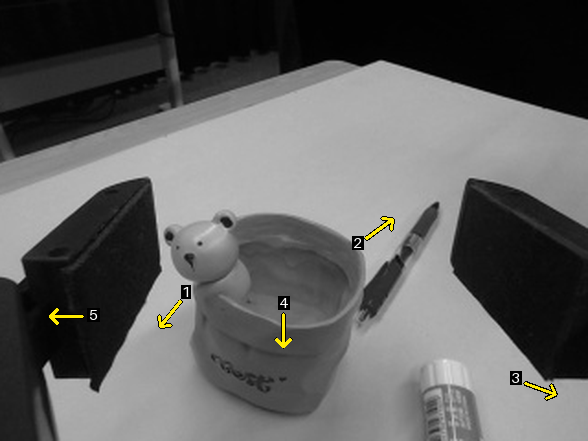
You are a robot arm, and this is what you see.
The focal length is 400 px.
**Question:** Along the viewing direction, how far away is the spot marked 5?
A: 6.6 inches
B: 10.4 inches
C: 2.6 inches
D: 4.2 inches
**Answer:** C

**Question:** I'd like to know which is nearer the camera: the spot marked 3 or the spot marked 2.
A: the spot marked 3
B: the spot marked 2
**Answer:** A

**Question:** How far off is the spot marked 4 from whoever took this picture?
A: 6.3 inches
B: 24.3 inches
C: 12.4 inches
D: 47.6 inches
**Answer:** A

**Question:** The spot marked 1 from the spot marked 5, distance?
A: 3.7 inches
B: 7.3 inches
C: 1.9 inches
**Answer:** B

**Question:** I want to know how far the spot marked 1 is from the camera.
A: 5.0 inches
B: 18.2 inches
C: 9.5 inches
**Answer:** C

